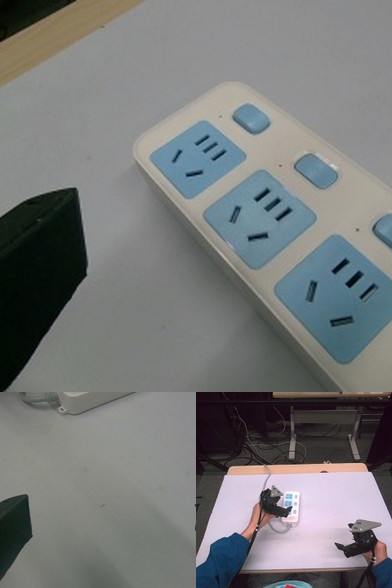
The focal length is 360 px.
distance from camera to pixel (x=77, y=137)?
23 cm.
Give an estimate of the distance between pixel (x=361, y=41) and pixel (x=232, y=309).
19 cm.
quick q: pixel (x=348, y=134) farther from cam than pixel (x=350, y=191)?
Yes.
is the camera less than 9 cm away from pixel (x=16, y=351)
Yes.
